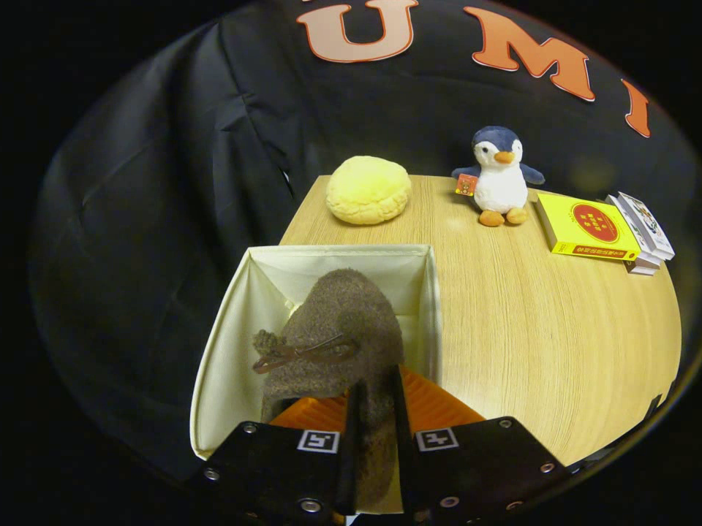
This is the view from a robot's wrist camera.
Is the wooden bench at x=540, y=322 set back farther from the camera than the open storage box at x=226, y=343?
Yep.
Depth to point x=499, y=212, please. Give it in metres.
About 0.404 m.
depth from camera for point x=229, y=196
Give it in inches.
About 28.5 in.
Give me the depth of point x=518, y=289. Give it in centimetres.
About 32.9 cm.
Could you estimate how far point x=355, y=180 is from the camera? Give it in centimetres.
About 41.3 cm.
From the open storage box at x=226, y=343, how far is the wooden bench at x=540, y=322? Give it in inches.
About 17.0 in.
